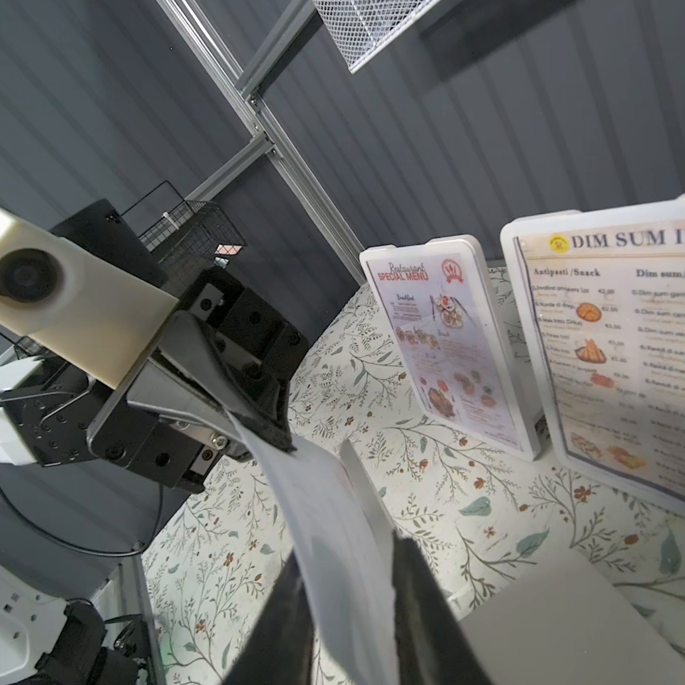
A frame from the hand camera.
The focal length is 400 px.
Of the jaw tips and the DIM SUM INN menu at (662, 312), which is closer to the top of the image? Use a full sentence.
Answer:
The DIM SUM INN menu at (662, 312) is nearer the top of the image than the jaw tips.
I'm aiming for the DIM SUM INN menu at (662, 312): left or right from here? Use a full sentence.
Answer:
Relative to the end effector, the DIM SUM INN menu at (662, 312) falls on the right.
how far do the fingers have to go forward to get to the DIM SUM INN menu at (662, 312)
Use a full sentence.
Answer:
The gripper's remaining advance to be level with the DIM SUM INN menu at (662, 312) is 15.5 cm.
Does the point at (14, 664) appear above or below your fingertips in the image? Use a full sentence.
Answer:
In the image, the point at (14, 664) is below the fingertips.
